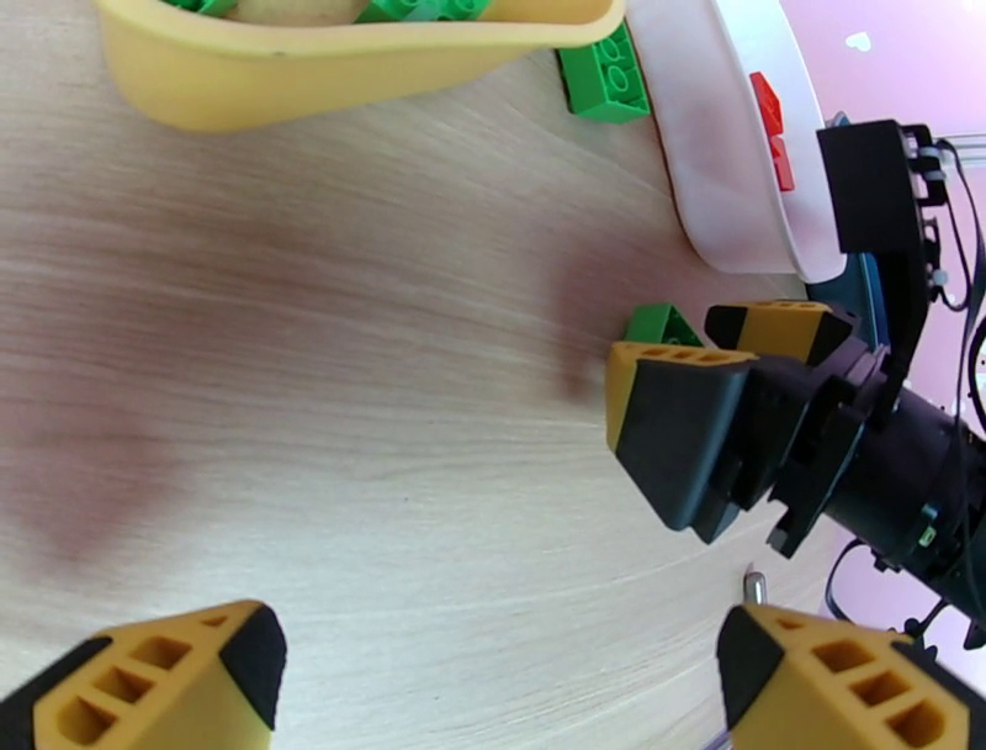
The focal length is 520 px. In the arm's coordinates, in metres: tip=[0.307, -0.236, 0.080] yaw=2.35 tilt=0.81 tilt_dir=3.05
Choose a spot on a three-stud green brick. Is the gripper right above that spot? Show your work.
Three-stud green brick: pixel (608, 91)
Going straight down, the gripper lands at: (351, 548)
Gap right in the picture ≈ 0.097 m
Gap up in the picture ≈ 0.175 m
Picture right, in the arm's axes = (cos(yaw), sin(yaw)) = (cos(2.35), sin(2.35)) = (-0.703, 0.711)
Picture up, in the arm's axes = (-sin(yaw), cos(yaw)) = (-0.711, -0.703)
Move = gap right · picture right + gap up · picture up = 0.097 · (-0.703, 0.711) + 0.175 · (-0.711, -0.703) = (-0.193, -0.054) m
New position = tip + move = (0.307, -0.236) + (-0.193, -0.054) = (0.114, -0.290) m
Distance to move = √((-0.193)² + (-0.054)²) = 0.200 m
Lined up (within 0.02 m)? 0.200 ≥ 0.02, so no
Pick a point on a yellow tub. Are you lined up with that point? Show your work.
Yellow tub: pixel (192, 72)
Going straight down, the gripper lands at: (351, 548)
Gap right in the picture ≈ -0.061 m
Gap up in the picture ≈ 0.109 m
Picture right, in the arm's axes = (cos(yaw), sin(yaw)) = (cos(2.35), sin(2.35)) = (-0.703, 0.711)
Picture up, in the arm's axes = (-sin(yaw), cos(yaw)) = (-0.711, -0.703)
Move = gap right · picture right + gap up · picture up = -0.061 · (-0.703, 0.711) + 0.109 · (-0.711, -0.703) = (-0.035, -0.120) m
New position = tip + move = (0.307, -0.236) + (-0.035, -0.120) = (0.272, -0.356) m
Distance to move = √((-0.035)² + (-0.120)²) = 0.125 m
Lined up (within 0.02 m)? 0.125 ≥ 0.02, so no
